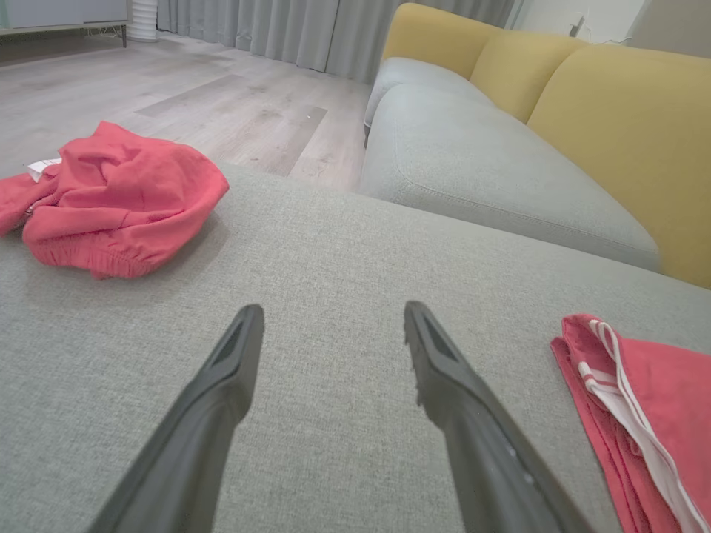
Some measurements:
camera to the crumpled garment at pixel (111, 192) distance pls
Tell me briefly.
21.6 cm.
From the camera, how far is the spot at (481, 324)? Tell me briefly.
I'd say 28.2 cm.
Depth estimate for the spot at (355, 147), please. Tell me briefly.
About 182.2 cm.
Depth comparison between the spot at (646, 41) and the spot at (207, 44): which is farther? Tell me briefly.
Farther: the spot at (207, 44)
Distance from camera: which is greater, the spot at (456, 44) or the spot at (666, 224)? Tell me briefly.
The spot at (456, 44) is deeper.
